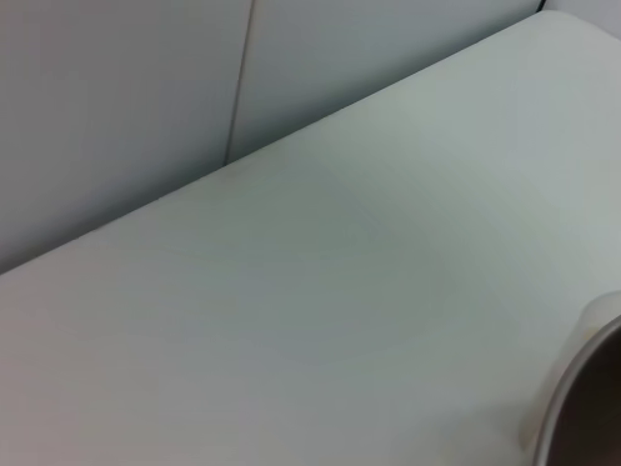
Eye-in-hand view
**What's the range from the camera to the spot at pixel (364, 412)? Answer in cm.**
35.8

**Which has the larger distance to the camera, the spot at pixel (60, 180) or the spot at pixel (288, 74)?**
spot at pixel (288, 74)

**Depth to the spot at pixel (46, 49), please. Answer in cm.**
32.2

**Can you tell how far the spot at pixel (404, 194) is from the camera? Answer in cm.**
47.7

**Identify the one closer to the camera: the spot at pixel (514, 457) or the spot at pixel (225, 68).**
spot at pixel (514, 457)

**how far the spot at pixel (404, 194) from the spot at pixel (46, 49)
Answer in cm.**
23.6

